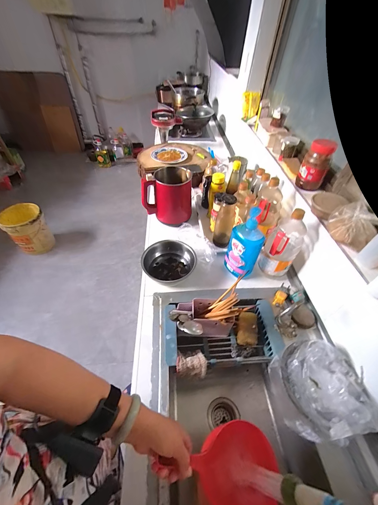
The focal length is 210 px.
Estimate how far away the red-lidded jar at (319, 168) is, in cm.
77.7
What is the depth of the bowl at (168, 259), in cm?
82.3
